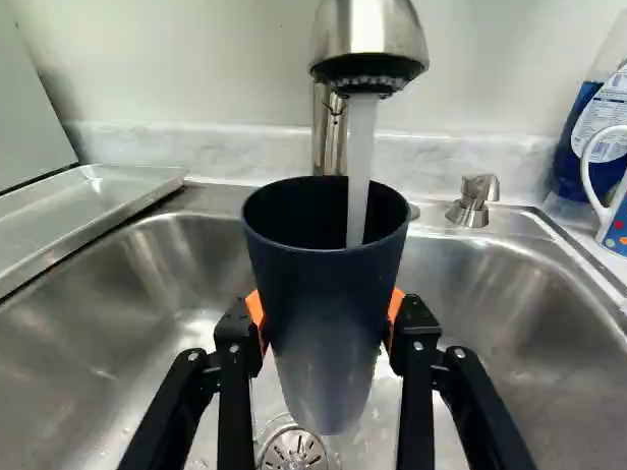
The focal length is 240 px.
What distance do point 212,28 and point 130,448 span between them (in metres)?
0.49

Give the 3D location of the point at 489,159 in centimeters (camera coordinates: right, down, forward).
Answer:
(26.6, -11.5, 36.1)

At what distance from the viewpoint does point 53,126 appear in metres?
0.43

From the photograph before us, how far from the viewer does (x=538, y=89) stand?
32.5cm

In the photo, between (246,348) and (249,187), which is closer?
(246,348)

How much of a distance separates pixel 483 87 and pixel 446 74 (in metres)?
0.06

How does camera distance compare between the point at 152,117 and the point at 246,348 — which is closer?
the point at 246,348

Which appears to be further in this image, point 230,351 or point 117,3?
point 117,3

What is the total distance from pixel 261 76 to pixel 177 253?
1.001 ft

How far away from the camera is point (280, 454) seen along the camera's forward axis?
0.968 ft

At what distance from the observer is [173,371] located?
11.3 centimetres

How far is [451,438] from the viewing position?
285mm

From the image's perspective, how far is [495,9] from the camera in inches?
11.62

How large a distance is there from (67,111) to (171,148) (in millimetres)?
241

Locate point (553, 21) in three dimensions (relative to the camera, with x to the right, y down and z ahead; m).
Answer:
(0.301, -0.269, 0.286)

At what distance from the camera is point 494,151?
35.5cm

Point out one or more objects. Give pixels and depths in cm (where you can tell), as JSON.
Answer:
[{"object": "shallow metal tray", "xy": [75, 218]}, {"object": "soap pump", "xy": [474, 201], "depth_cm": 30.7}, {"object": "dark blue cup", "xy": [325, 295]}]

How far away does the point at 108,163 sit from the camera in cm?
50.2
